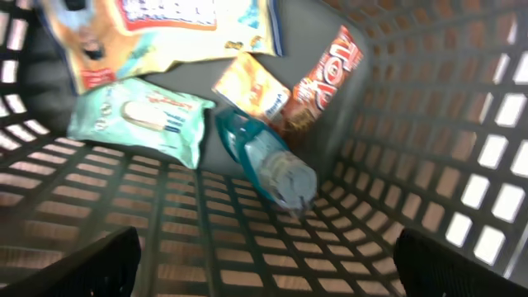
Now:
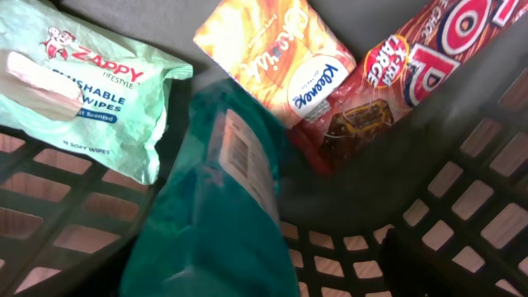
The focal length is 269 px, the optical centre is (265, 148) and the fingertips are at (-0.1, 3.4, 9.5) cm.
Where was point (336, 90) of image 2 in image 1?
[284, 107]
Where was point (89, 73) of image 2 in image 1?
[169, 108]
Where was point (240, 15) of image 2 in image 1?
[237, 75]
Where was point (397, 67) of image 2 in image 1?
[309, 92]
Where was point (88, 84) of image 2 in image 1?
[169, 113]
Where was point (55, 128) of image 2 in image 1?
[153, 135]
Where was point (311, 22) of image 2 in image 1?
[268, 77]
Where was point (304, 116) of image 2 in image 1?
[271, 120]
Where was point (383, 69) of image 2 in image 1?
[303, 94]
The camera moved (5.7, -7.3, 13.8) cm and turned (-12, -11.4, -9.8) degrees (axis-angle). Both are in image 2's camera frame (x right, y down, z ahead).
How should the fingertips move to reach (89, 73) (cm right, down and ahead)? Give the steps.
Match in image 1: (169, 108)
Lens distortion: small
With the camera's turn undone = (169, 108) rotated by (12, 11.4, 9.8) degrees = (235, 39)
Parallax in x = 235 - 89 = 146 px
Pixels from centre = 235 - 265 = -30 px
Depth = (focal length * move right - pixels from centre * move ahead) / parallax = (269 * 5.7 - (-30) * 13.8) / 146 = (1533.3 - (-414)) / 146 = 1947.3 / 146 = 13.3 cm
Right of the camera = (x - centre x) * depth / focal length = (89 - 265) * 13.3 / 269 = -8.7 cm
Down from the camera = (y - centre y) * depth / focal length = (73 - 148) * 13.3 / 269 = -3.7 cm
Offset = (right, down, depth) - fingertips = (-8.7, -3.7, 13.3) - (-0.1, 3.4, 9.5) = (-8.6, -7.1, 3.8) cm
Would the fingertips close on that exact spot? no
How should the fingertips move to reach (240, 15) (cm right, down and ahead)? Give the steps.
Match in image 1: (237, 75)
Lens distortion: small
With the camera's turn undone = (237, 75) rotated by (12, 11.4, 9.8) degrees = (310, 10)
Parallax in x = 310 - 240 = 70 px
Pixels from centre = 310 - 265 = 45 px
Depth = (focal length * move right - pixels from centre * move ahead) / parallax = (269 * 5.7 - 45 * 13.8) / 70 = (1533.3 - 621) / 70 = 912.3 / 70 = 13.0 cm
Right of the camera = (x - centre x) * depth / focal length = (240 - 265) * 13.0 / 269 = -1.2 cm
Down from the camera = (y - centre y) * depth / focal length = (15 - 148) * 13.0 / 269 = -6.4 cm
Offset = (right, down, depth) - fingertips = (-1.2, -6.4, 13.0) - (-0.1, 3.4, 9.5) = (-1.1, -9.8, 3.5) cm
Would the fingertips close on that exact spot? no
